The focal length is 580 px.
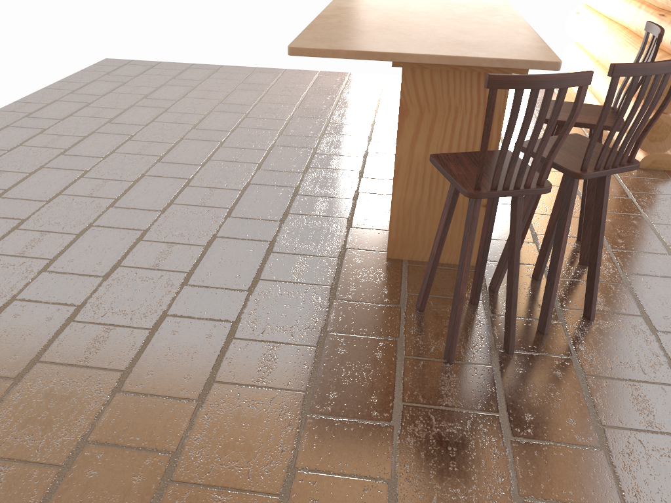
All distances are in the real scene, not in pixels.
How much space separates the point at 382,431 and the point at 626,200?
296cm

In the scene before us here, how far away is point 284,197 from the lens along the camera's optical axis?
4.15 m

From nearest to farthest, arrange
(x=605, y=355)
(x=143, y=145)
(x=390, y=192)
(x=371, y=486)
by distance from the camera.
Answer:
(x=371, y=486) → (x=605, y=355) → (x=390, y=192) → (x=143, y=145)

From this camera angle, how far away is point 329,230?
12.3 feet

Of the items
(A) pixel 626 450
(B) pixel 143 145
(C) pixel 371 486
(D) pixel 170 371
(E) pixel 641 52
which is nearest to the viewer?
(C) pixel 371 486

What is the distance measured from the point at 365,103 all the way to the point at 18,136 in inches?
131

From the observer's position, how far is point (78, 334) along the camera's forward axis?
2.79m

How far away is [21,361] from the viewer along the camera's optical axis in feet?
8.60

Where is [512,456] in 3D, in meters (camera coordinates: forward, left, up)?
(2.23, -0.68, -0.79)

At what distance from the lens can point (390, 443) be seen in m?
2.27

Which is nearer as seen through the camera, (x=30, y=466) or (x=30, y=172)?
(x=30, y=466)

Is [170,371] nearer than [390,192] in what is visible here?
Yes

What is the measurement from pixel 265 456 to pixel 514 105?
62.2 inches

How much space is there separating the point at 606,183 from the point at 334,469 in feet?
5.77

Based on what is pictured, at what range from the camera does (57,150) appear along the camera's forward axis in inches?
189

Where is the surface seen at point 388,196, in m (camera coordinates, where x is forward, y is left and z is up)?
(4.21, -0.38, 0.40)

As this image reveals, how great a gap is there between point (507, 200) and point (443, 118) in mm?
1416

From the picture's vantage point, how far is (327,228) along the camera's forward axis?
3.76 m

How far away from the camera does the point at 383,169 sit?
4641 mm

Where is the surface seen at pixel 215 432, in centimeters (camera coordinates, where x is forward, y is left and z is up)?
(230, 47, -72)

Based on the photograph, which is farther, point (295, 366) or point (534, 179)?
point (295, 366)

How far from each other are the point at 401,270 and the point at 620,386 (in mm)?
1278

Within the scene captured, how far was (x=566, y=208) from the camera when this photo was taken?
2.65 metres
